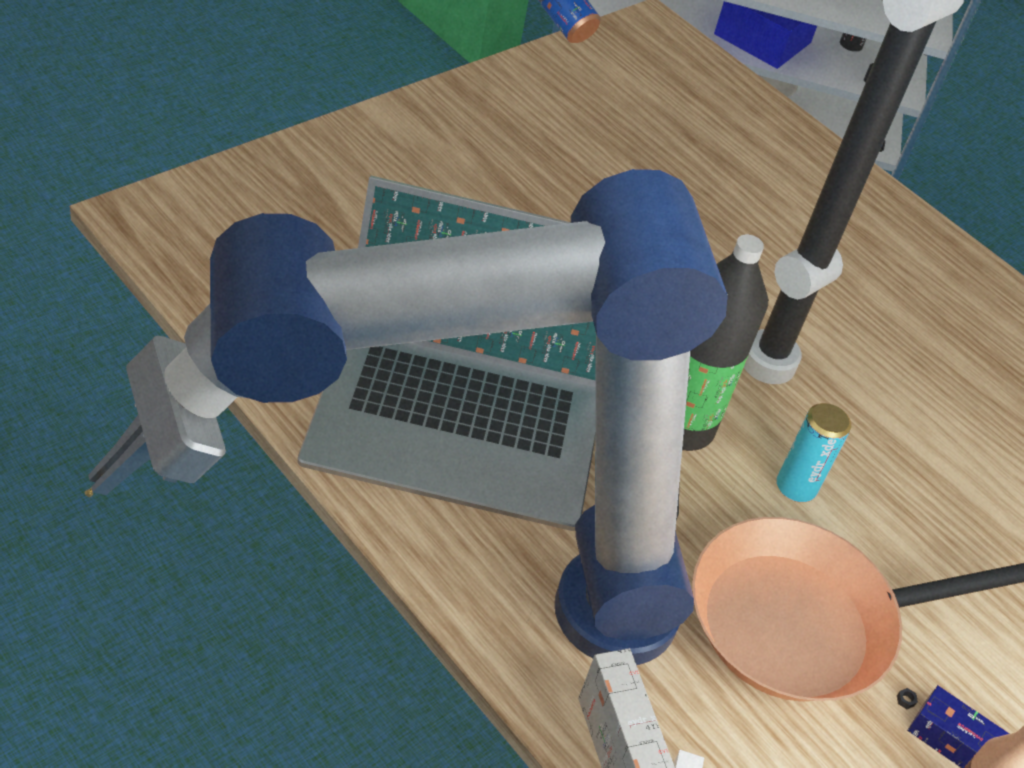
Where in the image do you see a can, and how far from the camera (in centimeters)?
[813,452], 161.5 centimeters

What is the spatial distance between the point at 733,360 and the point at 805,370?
0.924 ft

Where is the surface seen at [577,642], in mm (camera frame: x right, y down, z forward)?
(71, 280, 1489)

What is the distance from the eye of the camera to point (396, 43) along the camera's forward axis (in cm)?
347.8

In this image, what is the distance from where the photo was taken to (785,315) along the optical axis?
174.3cm

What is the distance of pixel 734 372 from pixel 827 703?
0.391m

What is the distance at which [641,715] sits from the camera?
4.441 ft

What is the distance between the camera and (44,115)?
121.64 inches

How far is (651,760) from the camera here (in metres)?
1.323

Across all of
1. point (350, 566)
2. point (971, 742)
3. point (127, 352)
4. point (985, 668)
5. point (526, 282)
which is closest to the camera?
point (526, 282)

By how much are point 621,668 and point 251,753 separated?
974 mm

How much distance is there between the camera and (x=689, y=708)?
1472 millimetres

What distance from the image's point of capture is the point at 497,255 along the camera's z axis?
1.093 metres

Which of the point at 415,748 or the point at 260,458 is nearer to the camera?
the point at 415,748

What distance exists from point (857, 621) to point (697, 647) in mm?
199

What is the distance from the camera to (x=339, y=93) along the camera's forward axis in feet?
10.846

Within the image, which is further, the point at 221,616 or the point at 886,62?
the point at 221,616

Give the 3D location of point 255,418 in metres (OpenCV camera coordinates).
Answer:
(-0.308, 0.041, 1.646)
